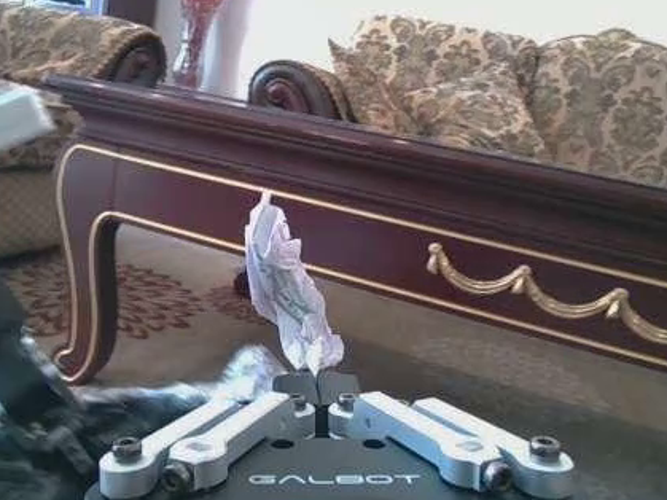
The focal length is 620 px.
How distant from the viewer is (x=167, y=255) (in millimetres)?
1916

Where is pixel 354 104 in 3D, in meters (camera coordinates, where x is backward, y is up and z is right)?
(-2.119, 0.494, 0.066)

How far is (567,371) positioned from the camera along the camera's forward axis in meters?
1.627

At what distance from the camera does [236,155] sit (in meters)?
0.874

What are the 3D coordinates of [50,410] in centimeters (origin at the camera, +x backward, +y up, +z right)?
(-33.3, -8.9, -15.7)

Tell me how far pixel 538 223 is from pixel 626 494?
1.923 feet

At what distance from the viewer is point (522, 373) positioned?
154.6 centimetres

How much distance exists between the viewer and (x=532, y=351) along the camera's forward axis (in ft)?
5.672

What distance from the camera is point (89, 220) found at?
97.6 cm

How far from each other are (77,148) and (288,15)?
2.240m

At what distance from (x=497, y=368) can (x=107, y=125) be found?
107.6 centimetres

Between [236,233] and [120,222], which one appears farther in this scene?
[120,222]

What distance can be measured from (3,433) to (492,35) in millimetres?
2457

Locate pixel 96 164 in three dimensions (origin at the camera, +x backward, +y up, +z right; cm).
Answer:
(-95.0, 13.4, -37.3)

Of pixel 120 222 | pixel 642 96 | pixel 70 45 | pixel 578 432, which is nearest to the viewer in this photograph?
pixel 120 222

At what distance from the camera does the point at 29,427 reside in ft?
1.070

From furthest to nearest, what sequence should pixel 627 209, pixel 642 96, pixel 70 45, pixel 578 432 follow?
pixel 642 96, pixel 70 45, pixel 578 432, pixel 627 209

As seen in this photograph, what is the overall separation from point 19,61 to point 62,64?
0.160m

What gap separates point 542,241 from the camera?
0.778m

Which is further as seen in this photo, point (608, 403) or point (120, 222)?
point (608, 403)

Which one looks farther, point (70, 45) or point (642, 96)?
point (642, 96)

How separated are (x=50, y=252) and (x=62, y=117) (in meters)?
0.466

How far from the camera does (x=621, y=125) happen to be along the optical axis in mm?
2328
